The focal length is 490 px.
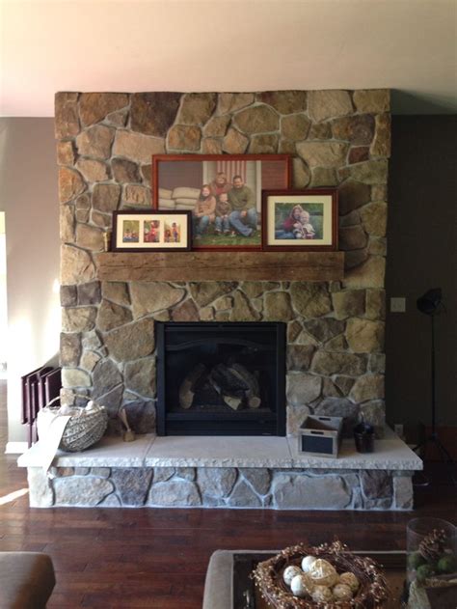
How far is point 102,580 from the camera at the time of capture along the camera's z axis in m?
2.13

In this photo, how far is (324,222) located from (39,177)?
208 centimetres

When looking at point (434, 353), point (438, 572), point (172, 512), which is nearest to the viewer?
point (438, 572)

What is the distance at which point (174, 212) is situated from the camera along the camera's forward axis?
2977 mm

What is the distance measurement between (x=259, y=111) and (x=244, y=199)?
21.5 inches

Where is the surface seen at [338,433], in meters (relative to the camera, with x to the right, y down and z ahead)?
(0.64, 0.75, 2.81)

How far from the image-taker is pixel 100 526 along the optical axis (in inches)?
101

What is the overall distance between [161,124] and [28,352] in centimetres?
190

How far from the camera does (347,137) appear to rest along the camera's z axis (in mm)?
2973

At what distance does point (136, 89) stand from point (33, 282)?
157cm

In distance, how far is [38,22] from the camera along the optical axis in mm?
2201

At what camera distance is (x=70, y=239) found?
9.99ft

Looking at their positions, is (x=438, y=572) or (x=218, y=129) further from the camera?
(x=218, y=129)

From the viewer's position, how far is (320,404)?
3047mm

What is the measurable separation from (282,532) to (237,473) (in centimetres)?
40

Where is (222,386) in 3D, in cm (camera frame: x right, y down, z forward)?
(-4, 55, 326)

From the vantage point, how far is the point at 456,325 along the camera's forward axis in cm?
348

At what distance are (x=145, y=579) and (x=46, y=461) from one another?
3.02ft

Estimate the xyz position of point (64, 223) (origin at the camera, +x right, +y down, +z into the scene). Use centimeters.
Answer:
(-103, -51, 304)

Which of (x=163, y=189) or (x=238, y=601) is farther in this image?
(x=163, y=189)

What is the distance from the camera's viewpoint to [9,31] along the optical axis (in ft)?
7.48

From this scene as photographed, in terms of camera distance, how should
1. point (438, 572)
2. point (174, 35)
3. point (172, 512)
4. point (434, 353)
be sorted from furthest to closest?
point (434, 353) → point (172, 512) → point (174, 35) → point (438, 572)

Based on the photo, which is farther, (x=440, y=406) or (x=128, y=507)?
(x=440, y=406)
